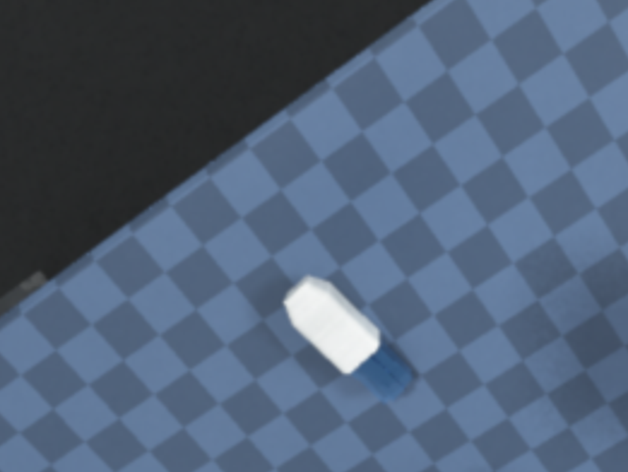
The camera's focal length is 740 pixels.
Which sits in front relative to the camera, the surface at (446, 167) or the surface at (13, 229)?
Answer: The surface at (446, 167).
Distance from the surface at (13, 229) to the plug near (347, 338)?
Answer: 757 millimetres.
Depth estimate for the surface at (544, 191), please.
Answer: 203 millimetres.
